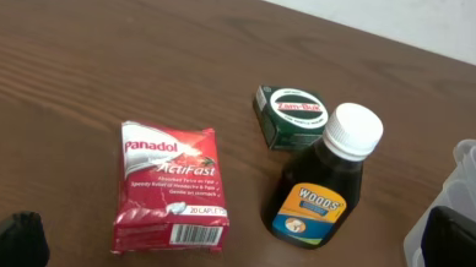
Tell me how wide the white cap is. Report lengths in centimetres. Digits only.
3.0
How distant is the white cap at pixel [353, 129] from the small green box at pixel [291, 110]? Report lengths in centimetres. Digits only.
13.9
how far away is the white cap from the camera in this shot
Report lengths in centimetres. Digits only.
22.3
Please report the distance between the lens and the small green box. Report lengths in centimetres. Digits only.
36.1
